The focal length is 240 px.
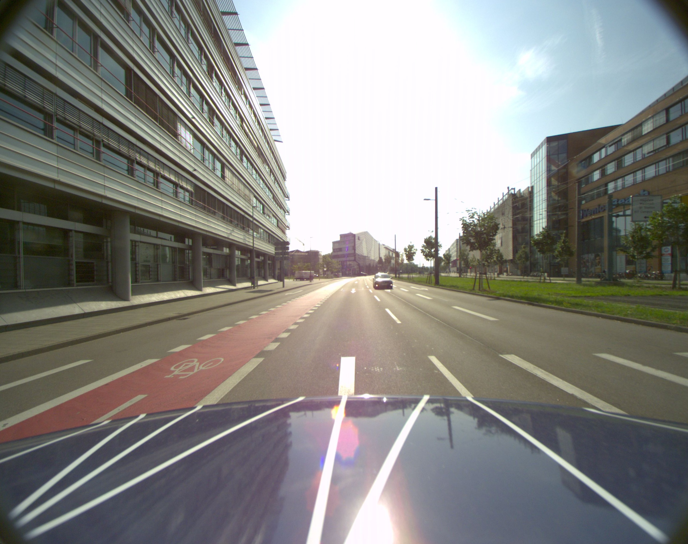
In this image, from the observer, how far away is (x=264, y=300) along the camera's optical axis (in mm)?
16800

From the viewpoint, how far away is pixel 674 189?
98.5 feet

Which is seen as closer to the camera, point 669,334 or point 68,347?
point 669,334

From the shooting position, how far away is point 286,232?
157ft

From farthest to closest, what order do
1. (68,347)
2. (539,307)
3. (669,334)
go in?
1. (539,307)
2. (68,347)
3. (669,334)

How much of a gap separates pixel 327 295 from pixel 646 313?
15893mm

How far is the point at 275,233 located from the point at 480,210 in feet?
97.9

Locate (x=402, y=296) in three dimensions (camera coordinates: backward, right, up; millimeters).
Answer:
(-15660, 3691, -1421)

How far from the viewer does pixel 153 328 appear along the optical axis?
27.4ft

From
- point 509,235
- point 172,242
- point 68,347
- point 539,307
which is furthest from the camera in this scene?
point 509,235

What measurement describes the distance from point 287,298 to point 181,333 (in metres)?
10.2

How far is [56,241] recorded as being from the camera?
29.3ft

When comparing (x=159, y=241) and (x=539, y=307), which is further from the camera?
(x=159, y=241)

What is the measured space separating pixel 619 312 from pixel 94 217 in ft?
67.2

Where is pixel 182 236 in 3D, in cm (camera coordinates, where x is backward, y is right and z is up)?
(-1601, -1080, 255)

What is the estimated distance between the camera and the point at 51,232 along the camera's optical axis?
336 inches

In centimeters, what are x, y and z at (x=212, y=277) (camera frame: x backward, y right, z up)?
(-1954, -1072, -23)

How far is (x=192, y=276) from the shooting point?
1634cm

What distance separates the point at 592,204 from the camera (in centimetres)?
4263

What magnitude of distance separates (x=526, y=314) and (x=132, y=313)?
16093 millimetres

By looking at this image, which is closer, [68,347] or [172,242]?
[68,347]

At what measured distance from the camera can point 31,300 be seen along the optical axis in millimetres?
7723

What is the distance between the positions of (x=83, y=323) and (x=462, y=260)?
5235 centimetres
